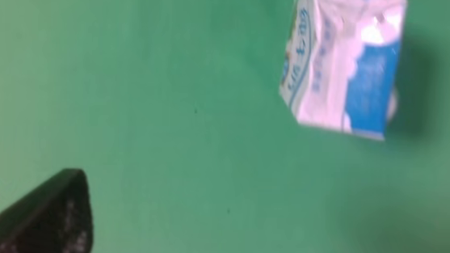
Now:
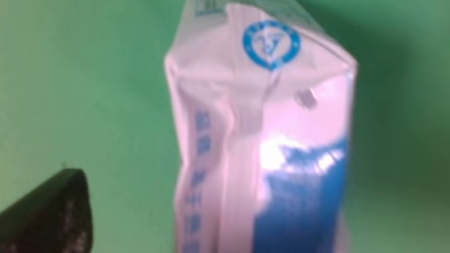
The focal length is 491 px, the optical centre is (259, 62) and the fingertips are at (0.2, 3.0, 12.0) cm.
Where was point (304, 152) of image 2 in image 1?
[377, 47]
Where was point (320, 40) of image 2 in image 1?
out of view
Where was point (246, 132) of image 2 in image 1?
[346, 35]
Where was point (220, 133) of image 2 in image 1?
[334, 33]
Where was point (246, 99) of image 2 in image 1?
[349, 16]
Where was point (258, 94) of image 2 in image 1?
[356, 13]
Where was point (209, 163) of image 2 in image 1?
[328, 47]
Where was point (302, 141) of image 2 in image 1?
[376, 41]
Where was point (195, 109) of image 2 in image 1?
[324, 17]
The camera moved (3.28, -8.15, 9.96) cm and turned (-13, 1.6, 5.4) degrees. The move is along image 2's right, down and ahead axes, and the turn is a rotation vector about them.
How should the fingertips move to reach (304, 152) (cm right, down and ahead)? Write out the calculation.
Match in image 1: (377, 47)
Lens distortion: small
With the camera's turn undone = (377, 47) rotated by (13, -1.6, -5.4) degrees = (359, -78)
Parallax in y = -78 - 152 = -230 px
Pixels from centre = -78 - 62 = -140 px
Depth = (focal length * move down - pixels from centre * move ahead) / parallax = (491 * (-8.15) - (-140) * 9.96) / (-230) = (-4001.65 - (-1394.4)) / (-230) = -2607.25 / (-230) = 11.3 cm
Right of the camera = (x - centre x) * depth / focal length = (304 - 259) * 11.3 / 491 = 1.0 cm
Down from the camera = (y - centre y) * depth / focal length = (152 - 62) * 11.3 / 491 = 2.1 cm
From the fingertips = (right, down, depth) - fingertips = (1.0, 2.1, 11.3) - (0.2, 3.0, 12.0) = (0.8, -0.9, -0.7) cm
Between the fingers? maybe
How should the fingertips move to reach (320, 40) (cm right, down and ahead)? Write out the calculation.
Match in image 1: out of view, so can't triangulate
Depth ≈ 11.1 cm
Right of the camera = (x - centre x) * depth / focal length = (320 - 259) * 11.1 / 491 = 1.4 cm
Down from the camera = (y - centre y) * depth / focal length = (40 - 62) * 11.1 / 491 = -0.5 cm
From the fingertips = (right, down, depth) - fingertips = (1.4, -0.5, 11.1) - (0.2, 3.0, 12.0) = (1.2, -3.5, -0.9) cm
Between the fingers? no
